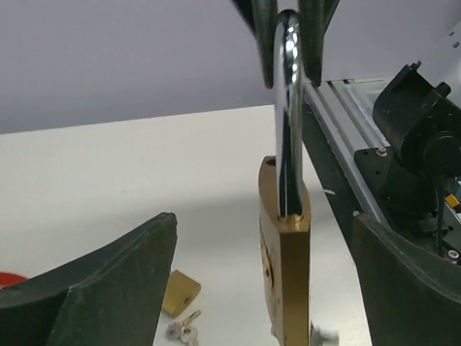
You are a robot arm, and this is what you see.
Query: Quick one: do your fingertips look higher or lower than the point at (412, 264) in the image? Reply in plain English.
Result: In the image, the fingertips appear higher than the point at (412, 264).
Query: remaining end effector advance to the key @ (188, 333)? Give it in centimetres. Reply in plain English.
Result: Counting only the direction the gripper points, the key @ (188, 333) is ahead of the jaw tips by 1.9 centimetres.
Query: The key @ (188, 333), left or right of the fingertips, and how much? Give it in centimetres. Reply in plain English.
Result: In the left-right direction, the key @ (188, 333) is displaced from the claw by 6.7 centimetres to the left.
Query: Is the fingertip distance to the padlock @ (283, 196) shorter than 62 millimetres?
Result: yes
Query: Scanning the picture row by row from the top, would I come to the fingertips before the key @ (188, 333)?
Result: Yes.
